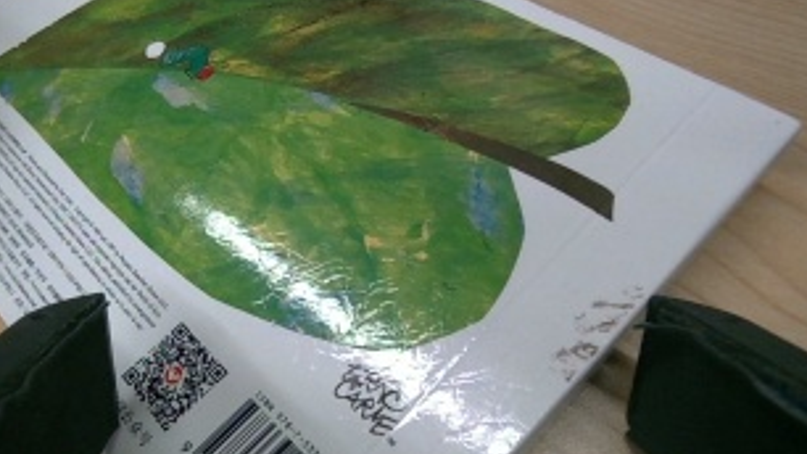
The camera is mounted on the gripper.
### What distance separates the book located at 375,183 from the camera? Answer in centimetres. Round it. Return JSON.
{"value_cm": 10}

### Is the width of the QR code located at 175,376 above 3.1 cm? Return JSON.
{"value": false}

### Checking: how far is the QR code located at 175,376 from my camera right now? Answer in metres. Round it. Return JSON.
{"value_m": 0.09}

